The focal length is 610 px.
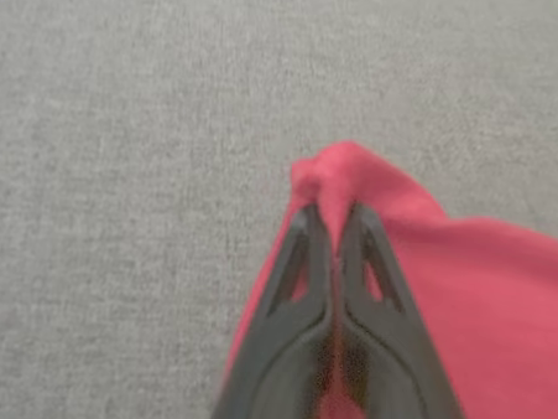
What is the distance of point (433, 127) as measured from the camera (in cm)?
19.0

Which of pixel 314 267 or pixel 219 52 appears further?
pixel 219 52

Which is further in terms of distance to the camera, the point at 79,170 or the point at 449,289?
the point at 79,170

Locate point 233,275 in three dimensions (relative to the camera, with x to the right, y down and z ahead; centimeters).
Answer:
(-1.1, 1.6, 14.9)

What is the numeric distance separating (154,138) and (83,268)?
43mm

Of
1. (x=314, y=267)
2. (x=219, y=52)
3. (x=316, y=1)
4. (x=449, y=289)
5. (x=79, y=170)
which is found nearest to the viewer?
(x=314, y=267)

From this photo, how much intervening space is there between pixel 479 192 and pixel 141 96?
10.4cm

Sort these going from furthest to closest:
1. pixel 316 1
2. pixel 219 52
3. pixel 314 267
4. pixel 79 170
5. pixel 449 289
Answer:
1. pixel 316 1
2. pixel 219 52
3. pixel 79 170
4. pixel 449 289
5. pixel 314 267

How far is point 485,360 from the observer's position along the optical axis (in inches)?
5.27

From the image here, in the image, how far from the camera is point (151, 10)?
0.208 metres

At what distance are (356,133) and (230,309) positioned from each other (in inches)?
2.73

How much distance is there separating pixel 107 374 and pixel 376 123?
4.16 inches

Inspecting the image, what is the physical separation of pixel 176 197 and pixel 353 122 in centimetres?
6.1

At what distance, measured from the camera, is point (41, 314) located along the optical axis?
5.40 inches

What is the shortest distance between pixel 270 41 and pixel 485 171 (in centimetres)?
8.5

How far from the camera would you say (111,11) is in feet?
0.670

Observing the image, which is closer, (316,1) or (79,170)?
(79,170)

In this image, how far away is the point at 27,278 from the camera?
14.2 cm

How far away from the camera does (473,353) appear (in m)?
0.134

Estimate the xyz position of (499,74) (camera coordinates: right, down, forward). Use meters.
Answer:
(0.081, -0.050, 0.215)

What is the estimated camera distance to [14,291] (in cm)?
13.9

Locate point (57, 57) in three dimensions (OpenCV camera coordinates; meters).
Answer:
(-0.067, -0.046, 0.185)

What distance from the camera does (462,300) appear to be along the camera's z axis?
138 mm
